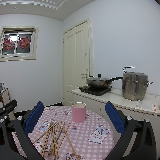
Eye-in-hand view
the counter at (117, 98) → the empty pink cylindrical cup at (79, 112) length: 410 mm.
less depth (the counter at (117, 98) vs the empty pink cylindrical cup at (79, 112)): The empty pink cylindrical cup.
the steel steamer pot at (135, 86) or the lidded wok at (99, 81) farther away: The lidded wok.
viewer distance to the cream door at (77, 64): 1475 mm.
